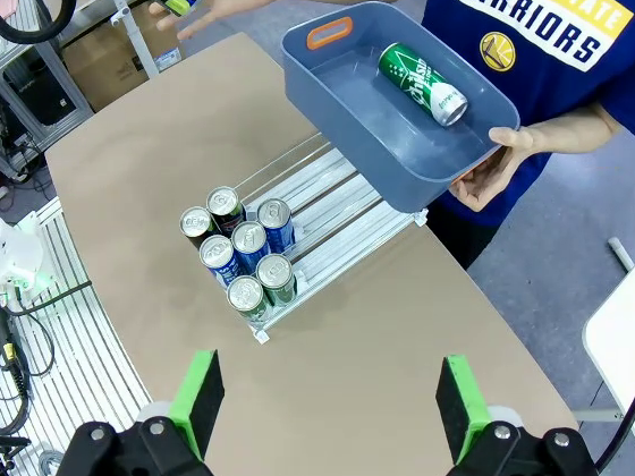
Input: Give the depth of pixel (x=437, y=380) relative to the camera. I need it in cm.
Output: 64.9 centimeters.
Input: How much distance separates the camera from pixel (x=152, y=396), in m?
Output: About 0.642 meters.
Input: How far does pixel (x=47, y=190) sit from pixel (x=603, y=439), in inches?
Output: The distance is about 116.1 inches.
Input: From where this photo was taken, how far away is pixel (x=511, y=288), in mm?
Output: The depth is 1631 millimeters.
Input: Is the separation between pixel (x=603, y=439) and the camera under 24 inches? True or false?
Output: false
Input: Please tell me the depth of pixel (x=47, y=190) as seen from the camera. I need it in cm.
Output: The camera is 177.3 centimeters from pixel (x=47, y=190).
